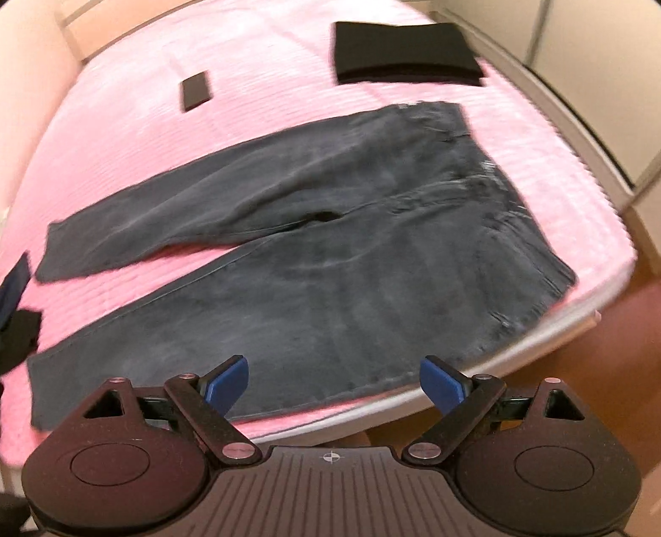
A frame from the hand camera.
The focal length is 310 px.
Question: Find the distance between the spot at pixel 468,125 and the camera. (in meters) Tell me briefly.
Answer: The distance from the camera to the spot at pixel 468,125 is 0.485 meters.

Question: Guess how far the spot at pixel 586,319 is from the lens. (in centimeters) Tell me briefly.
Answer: The z-distance from the camera to the spot at pixel 586,319 is 32.4 centimeters.

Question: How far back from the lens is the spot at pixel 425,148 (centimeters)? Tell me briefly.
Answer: From the lens, the spot at pixel 425,148 is about 42.9 centimeters away.

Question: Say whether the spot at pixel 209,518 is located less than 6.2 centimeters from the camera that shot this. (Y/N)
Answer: Y.

